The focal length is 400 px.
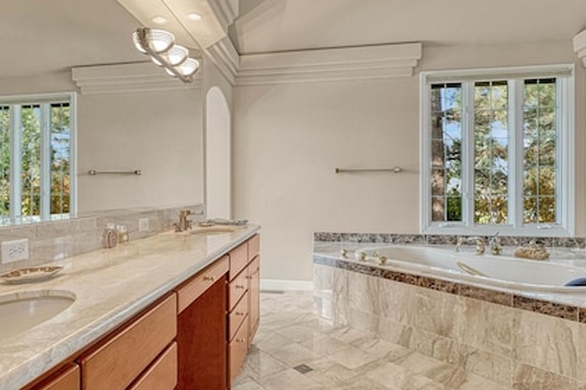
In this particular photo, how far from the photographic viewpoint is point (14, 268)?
1.23m

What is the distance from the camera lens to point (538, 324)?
2.33m

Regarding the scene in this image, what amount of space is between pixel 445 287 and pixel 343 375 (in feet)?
2.88

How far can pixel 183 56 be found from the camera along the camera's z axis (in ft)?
8.84

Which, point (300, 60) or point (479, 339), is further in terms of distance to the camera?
point (300, 60)

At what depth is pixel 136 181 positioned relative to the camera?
222 cm

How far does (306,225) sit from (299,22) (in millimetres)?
2020

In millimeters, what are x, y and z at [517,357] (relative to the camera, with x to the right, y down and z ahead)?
(1217, 902, 2387)

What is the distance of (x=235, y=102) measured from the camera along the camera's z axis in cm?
442

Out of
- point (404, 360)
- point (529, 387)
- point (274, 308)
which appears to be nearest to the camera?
point (529, 387)

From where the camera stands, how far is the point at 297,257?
4374mm

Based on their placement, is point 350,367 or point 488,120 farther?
point 488,120

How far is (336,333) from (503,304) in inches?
47.9

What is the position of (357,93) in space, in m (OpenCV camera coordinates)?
(0.64, -1.05, 4.32)

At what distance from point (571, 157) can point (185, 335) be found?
391 centimetres

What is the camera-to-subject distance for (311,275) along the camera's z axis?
439 centimetres

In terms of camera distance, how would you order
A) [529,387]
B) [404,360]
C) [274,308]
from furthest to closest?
[274,308], [404,360], [529,387]

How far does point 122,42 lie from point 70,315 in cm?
176

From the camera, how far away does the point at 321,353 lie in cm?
280

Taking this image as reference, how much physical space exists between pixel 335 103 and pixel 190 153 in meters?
2.00

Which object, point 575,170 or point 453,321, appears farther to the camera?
point 575,170

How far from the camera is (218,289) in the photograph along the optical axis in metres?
2.07

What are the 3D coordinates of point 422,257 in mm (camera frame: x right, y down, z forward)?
(1193, 595, 3976)
